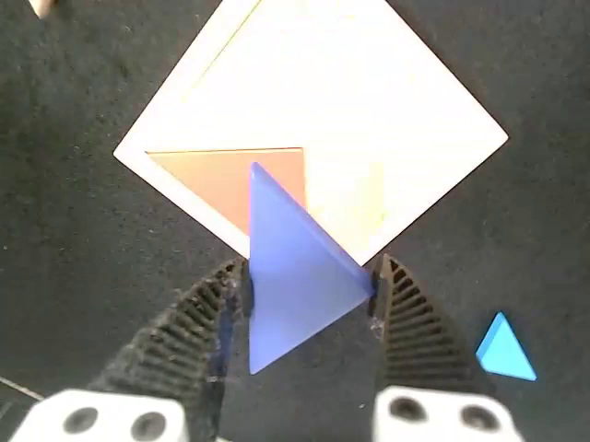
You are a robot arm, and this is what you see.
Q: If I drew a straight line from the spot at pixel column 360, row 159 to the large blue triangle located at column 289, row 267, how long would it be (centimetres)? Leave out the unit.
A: 8.6
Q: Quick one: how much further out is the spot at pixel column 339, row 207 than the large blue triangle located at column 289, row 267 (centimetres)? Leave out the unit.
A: 7.8
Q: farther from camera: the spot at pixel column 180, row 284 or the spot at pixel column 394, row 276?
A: spot at pixel column 180, row 284
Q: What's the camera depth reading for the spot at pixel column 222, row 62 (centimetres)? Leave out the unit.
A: 17.2
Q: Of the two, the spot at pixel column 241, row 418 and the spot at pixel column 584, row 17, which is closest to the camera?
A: spot at pixel column 584, row 17
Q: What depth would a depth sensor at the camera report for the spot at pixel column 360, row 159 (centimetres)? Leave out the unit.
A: 19.0
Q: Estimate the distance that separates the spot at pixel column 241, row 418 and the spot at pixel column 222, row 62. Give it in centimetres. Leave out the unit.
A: 21.5
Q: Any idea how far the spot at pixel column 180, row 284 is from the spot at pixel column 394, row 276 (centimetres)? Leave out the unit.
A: 14.0
